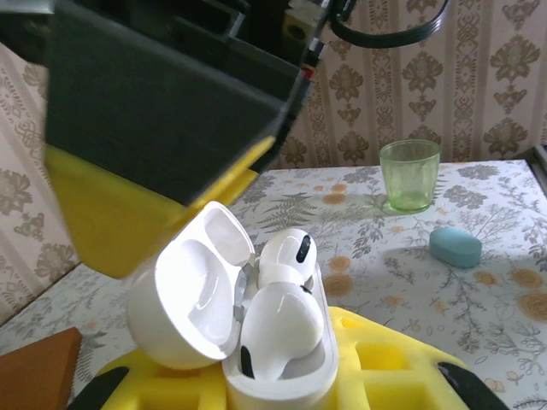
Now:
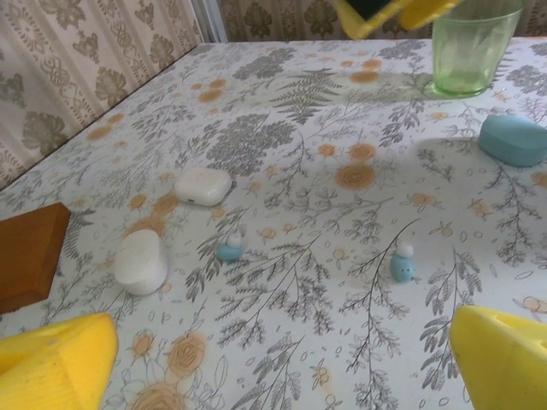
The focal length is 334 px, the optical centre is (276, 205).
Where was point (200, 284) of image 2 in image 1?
hidden
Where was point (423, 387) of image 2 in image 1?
out of view
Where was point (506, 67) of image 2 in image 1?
[442, 187]
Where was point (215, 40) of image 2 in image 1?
hidden
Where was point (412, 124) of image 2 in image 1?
[377, 237]
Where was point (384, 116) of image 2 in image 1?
[354, 232]
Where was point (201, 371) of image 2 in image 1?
out of view
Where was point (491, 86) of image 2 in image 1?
[433, 203]
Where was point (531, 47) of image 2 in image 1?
[457, 170]
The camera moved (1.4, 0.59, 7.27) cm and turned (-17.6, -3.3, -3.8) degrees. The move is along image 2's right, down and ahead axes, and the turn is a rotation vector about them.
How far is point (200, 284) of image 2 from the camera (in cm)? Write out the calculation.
Same point in image 1: hidden, so can't triangulate
Depth by eye ≈ 28.0 cm
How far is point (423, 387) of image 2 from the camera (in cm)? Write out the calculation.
Same point in image 1: out of view, so can't triangulate
Depth by eye ≈ 19.6 cm
